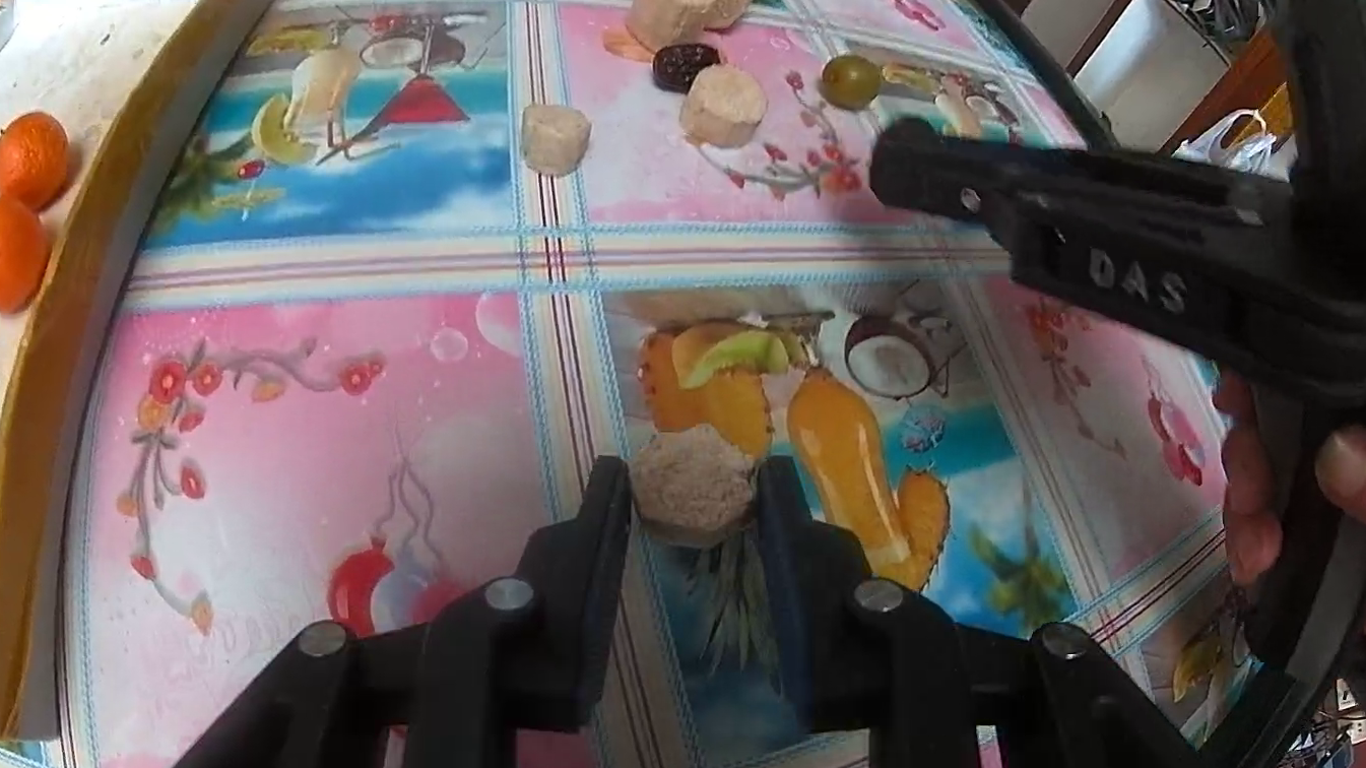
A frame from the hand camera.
Across, is the beige corn-like chunk at (694, 478) bigger than 1.9 in? Write 1 for yes and 0 for no.
Answer: 0
Please compute the straight-line distance between the beige corn-like chunk at (694, 478) and the printed tablecloth at (314, 427). Roughly is fine.
Answer: about 4 in
